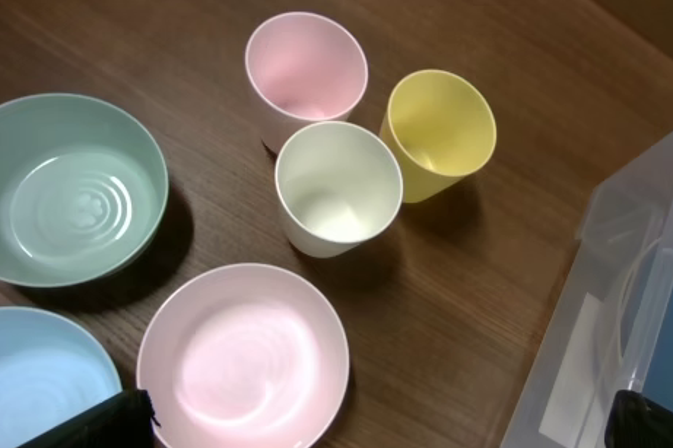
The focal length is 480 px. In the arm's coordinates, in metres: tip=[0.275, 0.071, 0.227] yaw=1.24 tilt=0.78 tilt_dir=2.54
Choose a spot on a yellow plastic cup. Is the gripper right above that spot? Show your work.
Yellow plastic cup: at (438, 123)
Spot straight below the gripper: (289, 393)
Error right in the picture ~ 0.096 m
Error up in the picture ~ 0.199 m
Picture right, in the arm's axes = (cos(yaw), sin(yaw)) = (cos(1.24), sin(1.24)) = (0.325, 0.946)
Picture up, in the arm's axes = (-sin(yaw), cos(yaw)) = (-0.946, 0.325)
Move = error right * picture right + error up * picture up = 0.096 * (0.325, 0.946) + 0.199 * (-0.946, 0.325) = (-0.157, 0.155) m
Goal = tip + move = (0.275, 0.071) + (-0.157, 0.155) = (0.118, 0.226) m
Length of the move = sqrt((-0.157)**2 + 0.155**2) = 0.221 m
Lined up (within 0.02 m)? 0.221 >= 0.02, so no
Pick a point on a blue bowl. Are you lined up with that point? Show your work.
Blue bowl: at (13, 368)
Spot straight below the gripper: (289, 393)
Error right in the picture ~ -0.163 m
Error up in the picture ~ 0.013 m
Picture right, in the arm's axes = (cos(yaw), sin(yaw)) = (cos(1.24), sin(1.24)) = (0.325, 0.946)
Picture up, in the arm's axes = (-sin(yaw), cos(yaw)) = (-0.946, 0.325)
Move = error right * picture right + error up * picture up = -0.163 * (0.325, 0.946) + 0.013 * (-0.946, 0.325) = (-0.065, -0.150) m
Goal = tip + move = (0.275, 0.071) + (-0.065, -0.150) = (0.210, -0.079) m
Length of the move = sqrt((-0.065)**2 + (-0.150)**2) = 0.163 m
Lined up (within 0.02 m)? 0.163 >= 0.02, so no
